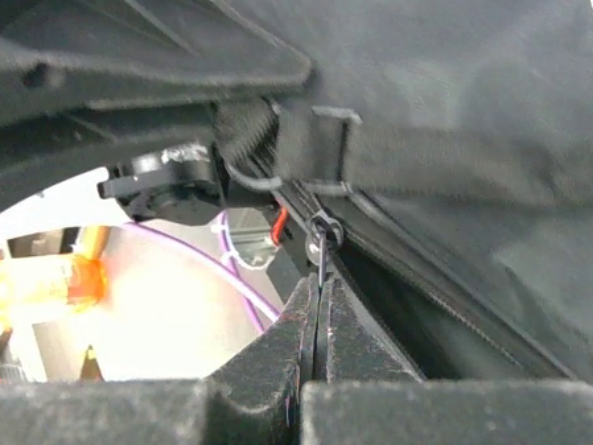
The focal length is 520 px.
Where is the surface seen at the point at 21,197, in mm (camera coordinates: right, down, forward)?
(-81, -7, 160)

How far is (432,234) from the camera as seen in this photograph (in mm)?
152

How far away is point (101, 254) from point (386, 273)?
0.718m

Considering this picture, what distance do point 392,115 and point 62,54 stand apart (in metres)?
0.091

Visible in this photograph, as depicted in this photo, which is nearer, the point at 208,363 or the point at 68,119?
the point at 68,119

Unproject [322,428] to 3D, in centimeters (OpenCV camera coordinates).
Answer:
(0.2, 1.3, 3.2)

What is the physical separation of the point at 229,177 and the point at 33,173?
0.245 metres

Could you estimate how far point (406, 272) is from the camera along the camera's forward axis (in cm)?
15.2

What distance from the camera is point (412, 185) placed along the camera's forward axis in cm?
15.3

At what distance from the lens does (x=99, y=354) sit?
2.774 ft

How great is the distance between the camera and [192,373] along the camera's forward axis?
2.001 feet

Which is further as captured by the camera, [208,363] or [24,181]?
[208,363]

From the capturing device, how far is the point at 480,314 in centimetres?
14.2

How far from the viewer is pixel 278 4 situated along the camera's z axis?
0.581ft

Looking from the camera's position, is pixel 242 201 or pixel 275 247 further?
pixel 275 247

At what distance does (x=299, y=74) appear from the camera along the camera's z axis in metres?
0.168

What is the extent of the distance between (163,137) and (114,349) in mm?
704

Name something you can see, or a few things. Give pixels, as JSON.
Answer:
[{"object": "bag", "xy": [513, 99]}]
